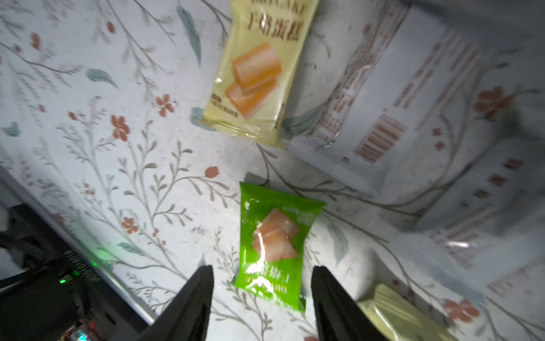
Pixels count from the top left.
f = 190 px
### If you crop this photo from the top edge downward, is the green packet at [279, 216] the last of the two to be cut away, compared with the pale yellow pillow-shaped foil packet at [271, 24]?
yes

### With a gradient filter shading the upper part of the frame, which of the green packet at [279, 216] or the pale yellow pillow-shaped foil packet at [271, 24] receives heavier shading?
the pale yellow pillow-shaped foil packet

